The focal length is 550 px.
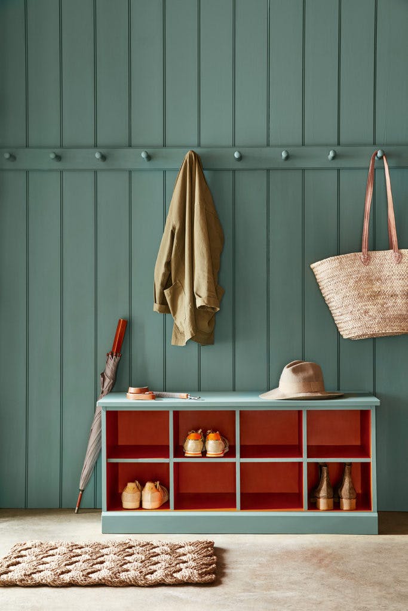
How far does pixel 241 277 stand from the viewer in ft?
9.43

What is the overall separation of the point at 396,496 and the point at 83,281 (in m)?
1.96

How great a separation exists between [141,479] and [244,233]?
54.4 inches

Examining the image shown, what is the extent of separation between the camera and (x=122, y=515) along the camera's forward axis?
2.52 meters

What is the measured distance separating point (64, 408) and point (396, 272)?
5.91ft

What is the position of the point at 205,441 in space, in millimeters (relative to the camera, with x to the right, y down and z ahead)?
(9, 656, 2652)

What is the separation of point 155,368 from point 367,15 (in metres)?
2.14

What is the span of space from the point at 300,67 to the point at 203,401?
1.79 metres

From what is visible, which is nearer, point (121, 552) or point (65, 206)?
point (121, 552)

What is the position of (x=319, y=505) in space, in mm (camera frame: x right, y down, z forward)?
(537, 926, 2555)

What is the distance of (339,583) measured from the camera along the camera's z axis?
201 cm

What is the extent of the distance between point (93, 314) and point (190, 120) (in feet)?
3.73

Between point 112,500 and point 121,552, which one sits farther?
point 112,500

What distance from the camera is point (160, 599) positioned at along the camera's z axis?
6.31 ft

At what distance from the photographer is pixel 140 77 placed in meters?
2.89

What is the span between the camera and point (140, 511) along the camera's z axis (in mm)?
2541

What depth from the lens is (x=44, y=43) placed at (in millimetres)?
2896

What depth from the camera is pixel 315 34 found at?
2869mm

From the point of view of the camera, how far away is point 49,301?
2902mm

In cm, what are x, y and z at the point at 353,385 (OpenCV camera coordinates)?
(77, 41, 285)
